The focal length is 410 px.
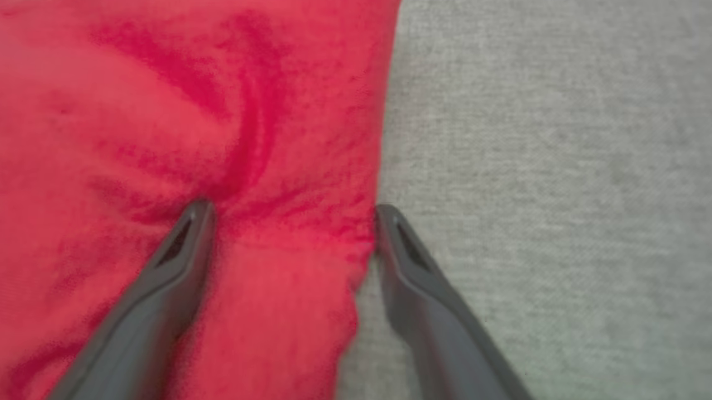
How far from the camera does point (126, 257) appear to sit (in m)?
0.088

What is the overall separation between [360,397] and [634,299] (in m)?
0.058

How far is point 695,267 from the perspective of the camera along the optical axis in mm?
91

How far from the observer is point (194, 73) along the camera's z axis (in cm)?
10.3

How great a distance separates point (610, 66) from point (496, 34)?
0.033 m

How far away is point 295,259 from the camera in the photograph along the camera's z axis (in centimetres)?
9.4

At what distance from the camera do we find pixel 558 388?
0.081 meters

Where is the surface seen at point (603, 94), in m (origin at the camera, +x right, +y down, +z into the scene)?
(0.065, -0.028, 0.116)

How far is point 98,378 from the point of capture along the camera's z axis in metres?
0.058

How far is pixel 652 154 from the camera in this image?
0.345ft

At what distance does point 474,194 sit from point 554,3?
80 millimetres

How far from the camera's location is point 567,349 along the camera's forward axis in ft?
0.277

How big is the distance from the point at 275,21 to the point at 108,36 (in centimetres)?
5.3

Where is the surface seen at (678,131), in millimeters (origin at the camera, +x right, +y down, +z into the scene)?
(79, -17, 109)

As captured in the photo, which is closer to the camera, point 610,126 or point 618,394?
point 618,394

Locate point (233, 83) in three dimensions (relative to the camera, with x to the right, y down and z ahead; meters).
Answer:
(-0.032, -0.031, 0.101)

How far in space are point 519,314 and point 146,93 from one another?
10.3 cm

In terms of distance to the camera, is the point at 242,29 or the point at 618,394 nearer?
the point at 618,394

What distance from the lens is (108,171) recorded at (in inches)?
3.58

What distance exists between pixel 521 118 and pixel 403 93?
3.2 centimetres
